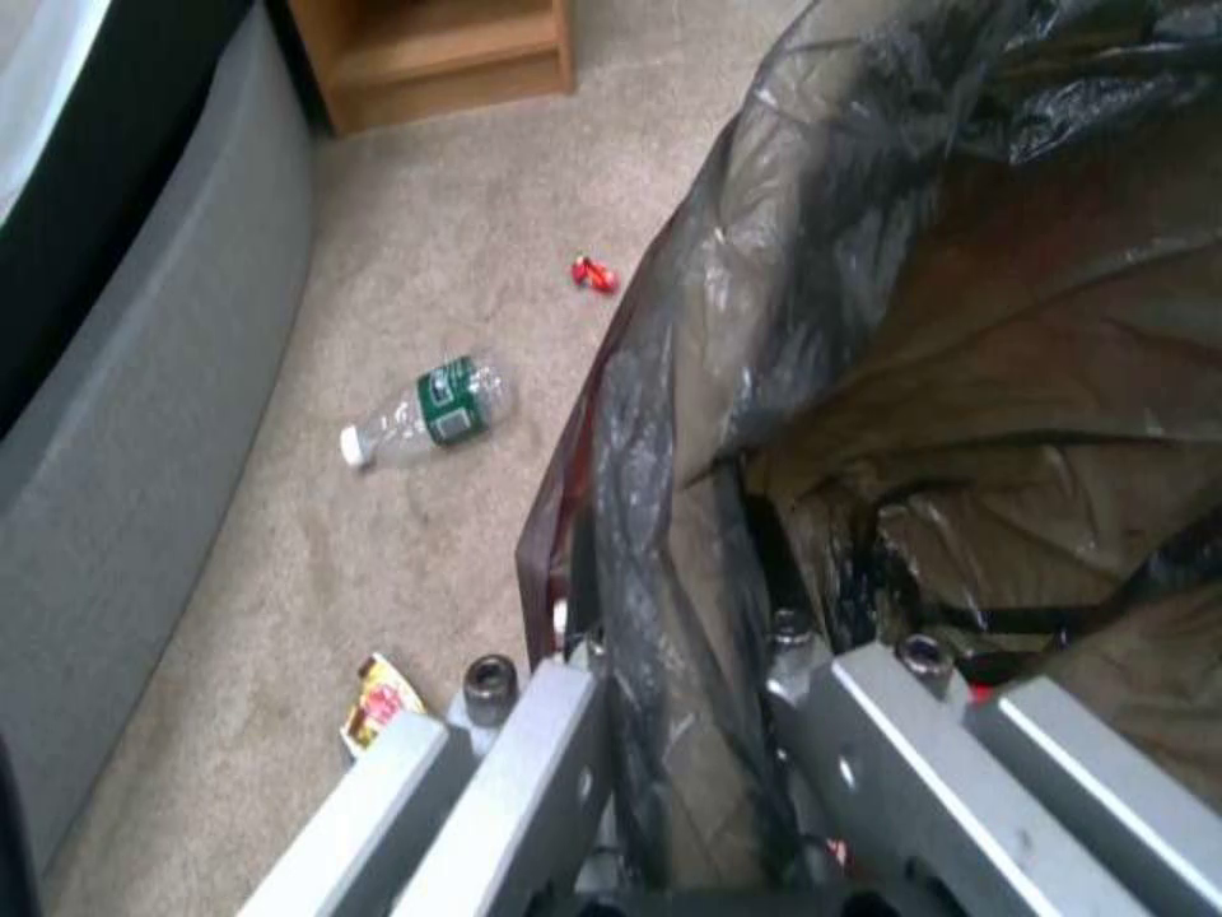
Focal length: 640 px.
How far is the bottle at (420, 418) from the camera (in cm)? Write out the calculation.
Actual size: about 18.8 cm
Endpoints: (344, 457), (503, 377)
Size in pixels = sqrt((503 - 344)^2 + (457 - 377)^2) = 178 px
Depth = focal length * actual size / size in pixels = 640 * 18.8 / 178 = 67.6 cm
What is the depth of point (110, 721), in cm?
56.8
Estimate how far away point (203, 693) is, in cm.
61.6
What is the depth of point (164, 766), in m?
0.585
